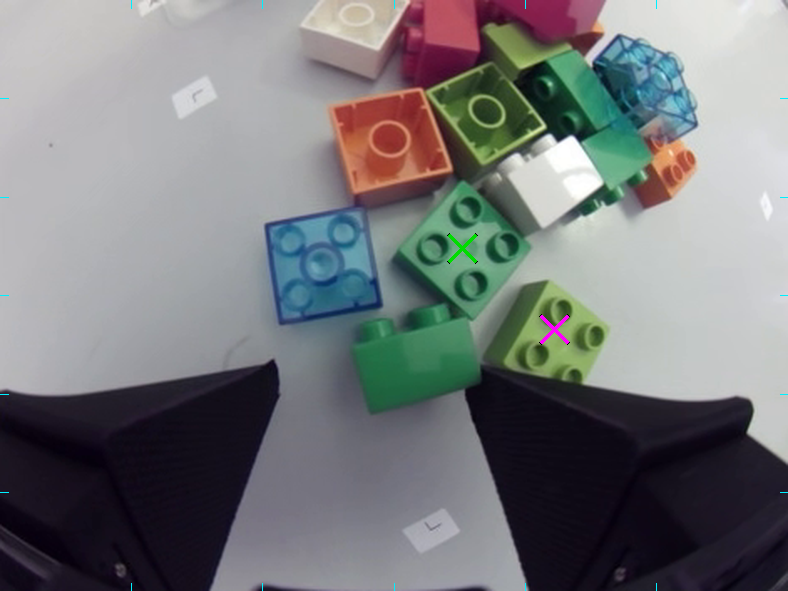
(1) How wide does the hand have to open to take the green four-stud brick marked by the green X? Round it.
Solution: 3 cm
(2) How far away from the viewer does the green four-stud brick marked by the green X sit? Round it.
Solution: 11 cm
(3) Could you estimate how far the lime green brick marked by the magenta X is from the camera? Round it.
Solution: 11 cm
